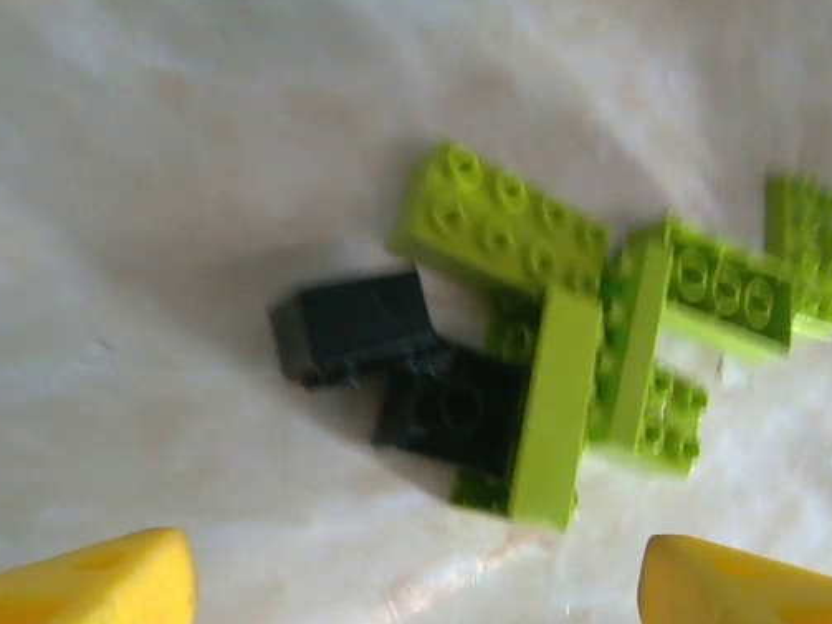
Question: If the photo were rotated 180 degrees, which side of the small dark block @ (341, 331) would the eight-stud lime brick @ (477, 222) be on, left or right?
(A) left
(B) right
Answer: (A) left

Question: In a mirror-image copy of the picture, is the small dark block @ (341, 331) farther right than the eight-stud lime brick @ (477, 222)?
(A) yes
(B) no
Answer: (A) yes

